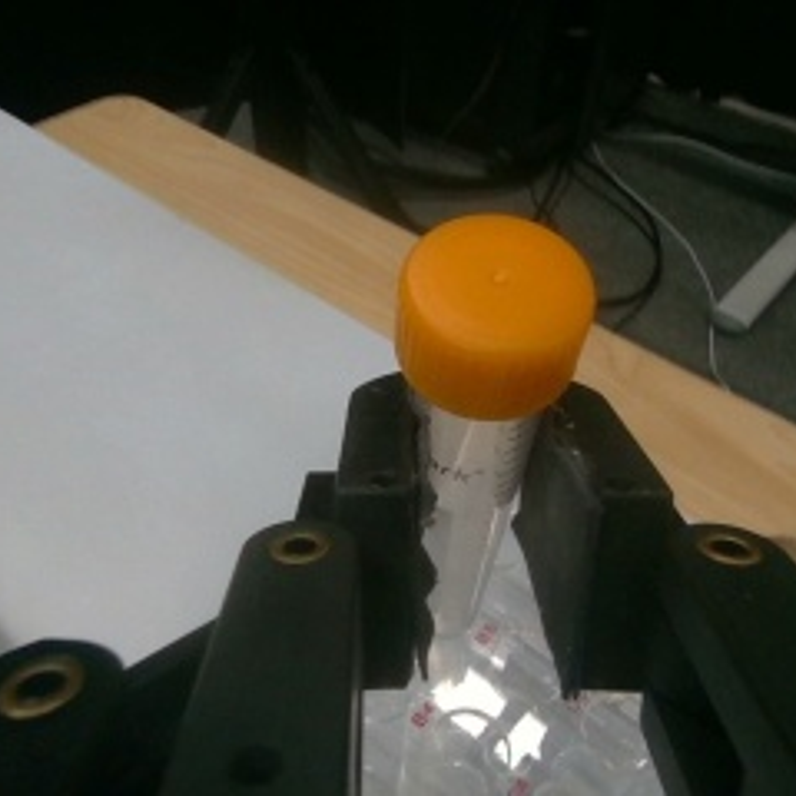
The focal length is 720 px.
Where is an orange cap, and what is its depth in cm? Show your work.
Position in the image: (495, 303)
Opposite edges: (477, 415), (510, 215)
Size in the image = √((510 − 477)² + (415 − 215)²) = 203 px
True size ≈ 1.8 cm
Depth = focal length × true size ÷ size in the image = 720 × 1.8 ÷ 203 = 6.4 cm
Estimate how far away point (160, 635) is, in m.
0.239
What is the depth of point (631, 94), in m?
1.806
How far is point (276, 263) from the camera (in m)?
0.411
